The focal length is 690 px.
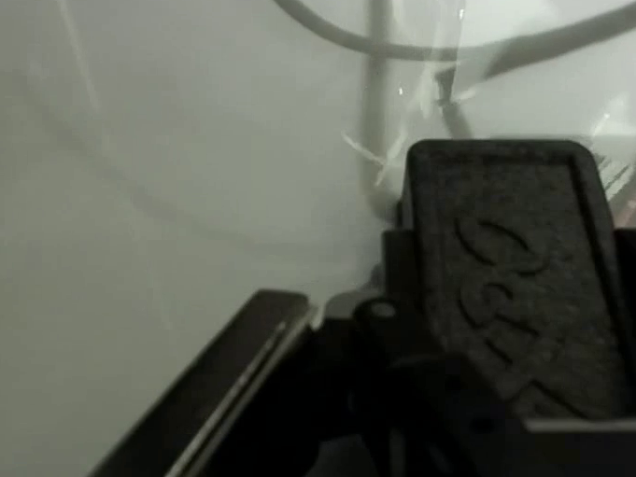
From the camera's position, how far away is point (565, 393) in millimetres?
134

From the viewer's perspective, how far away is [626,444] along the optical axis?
0.091 meters

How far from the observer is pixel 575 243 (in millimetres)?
155

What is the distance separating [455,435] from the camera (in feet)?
0.278

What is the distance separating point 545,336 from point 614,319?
0.016 metres

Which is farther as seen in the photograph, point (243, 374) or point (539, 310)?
point (539, 310)

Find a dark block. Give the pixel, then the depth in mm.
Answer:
(527, 287), 148 mm

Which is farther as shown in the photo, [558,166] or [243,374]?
[558,166]

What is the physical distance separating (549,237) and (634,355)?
33 millimetres

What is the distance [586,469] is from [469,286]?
0.065 meters

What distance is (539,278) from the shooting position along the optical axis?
0.149 meters

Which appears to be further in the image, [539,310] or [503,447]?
[539,310]

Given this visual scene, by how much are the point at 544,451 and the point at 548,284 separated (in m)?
0.067

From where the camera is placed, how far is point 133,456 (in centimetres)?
9.1

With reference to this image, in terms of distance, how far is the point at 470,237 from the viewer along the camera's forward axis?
15.5 centimetres

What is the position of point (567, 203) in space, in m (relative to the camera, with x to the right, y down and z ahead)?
(0.061, -0.008, 0.162)

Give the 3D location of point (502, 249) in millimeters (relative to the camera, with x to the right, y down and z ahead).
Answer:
(43, 3, 155)

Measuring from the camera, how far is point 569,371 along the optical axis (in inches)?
5.37
